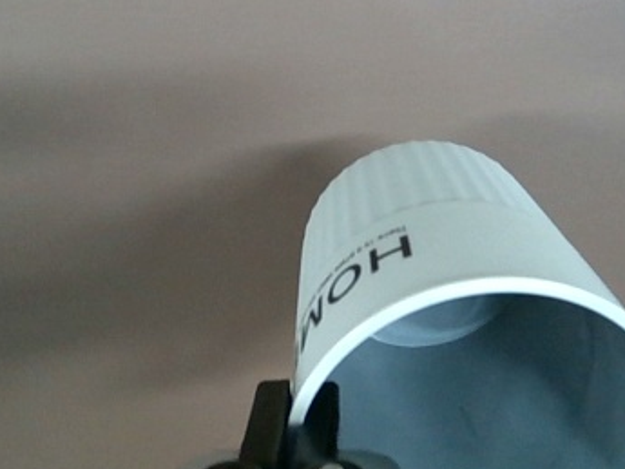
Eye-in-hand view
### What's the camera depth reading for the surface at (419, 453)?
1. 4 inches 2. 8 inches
2.

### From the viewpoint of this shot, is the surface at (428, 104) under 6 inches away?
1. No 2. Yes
1.

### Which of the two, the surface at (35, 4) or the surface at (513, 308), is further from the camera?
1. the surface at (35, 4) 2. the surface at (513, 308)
1.

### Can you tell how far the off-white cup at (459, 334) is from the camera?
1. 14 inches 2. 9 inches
2.

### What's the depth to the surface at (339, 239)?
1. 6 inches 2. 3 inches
1.

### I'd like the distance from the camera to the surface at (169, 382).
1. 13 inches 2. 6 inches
1.

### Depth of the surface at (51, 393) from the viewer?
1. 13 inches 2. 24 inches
1.

